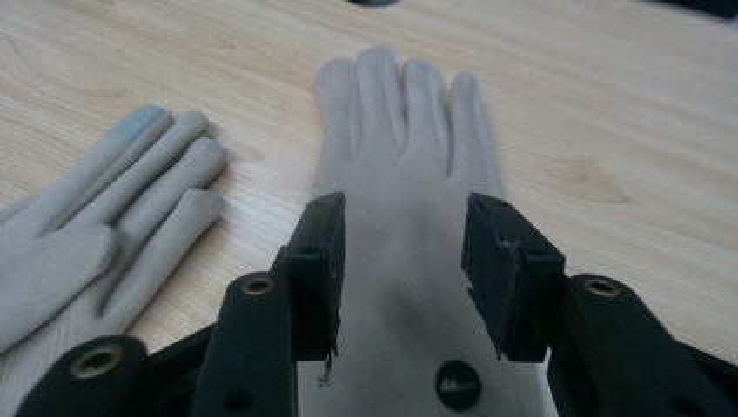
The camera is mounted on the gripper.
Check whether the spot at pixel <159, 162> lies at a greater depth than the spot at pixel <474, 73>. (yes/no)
no
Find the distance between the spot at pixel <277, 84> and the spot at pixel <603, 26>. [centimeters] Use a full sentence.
The straight-line distance between the spot at pixel <277, 84> and the spot at pixel <603, 26> is 22.2 cm.
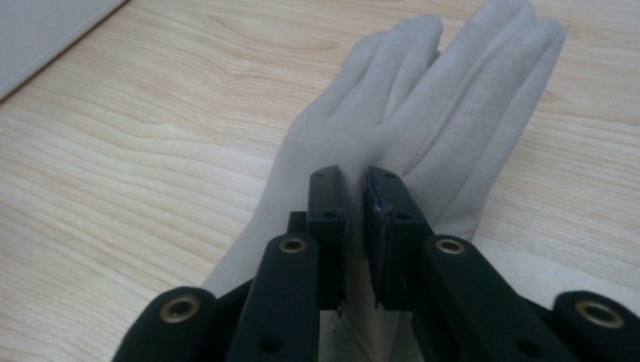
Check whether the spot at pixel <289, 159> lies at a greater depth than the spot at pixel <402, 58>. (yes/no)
no
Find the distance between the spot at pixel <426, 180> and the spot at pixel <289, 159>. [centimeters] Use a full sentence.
The straight-line distance between the spot at pixel <426, 180> and the spot at pixel <289, 159> is 4.3 cm.
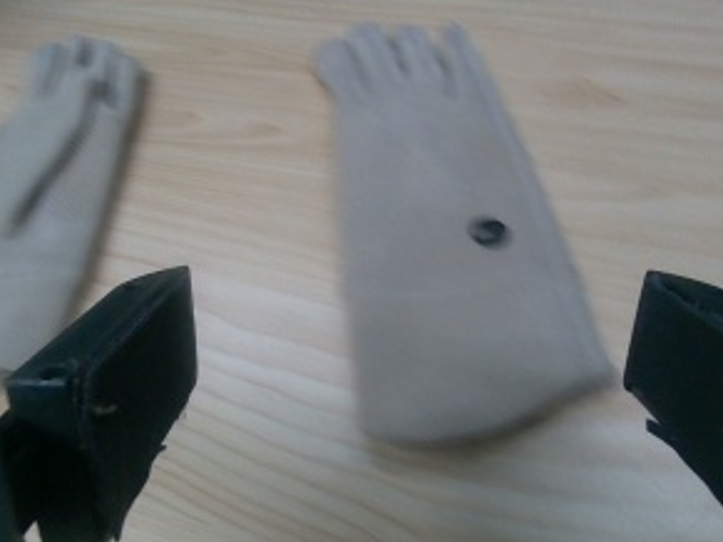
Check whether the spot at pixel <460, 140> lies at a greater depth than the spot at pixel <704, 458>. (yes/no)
yes
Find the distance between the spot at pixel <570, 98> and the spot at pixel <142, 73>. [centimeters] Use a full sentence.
The straight-line distance between the spot at pixel <570, 98> and the spot at pixel <142, 73> is 24.8 cm.
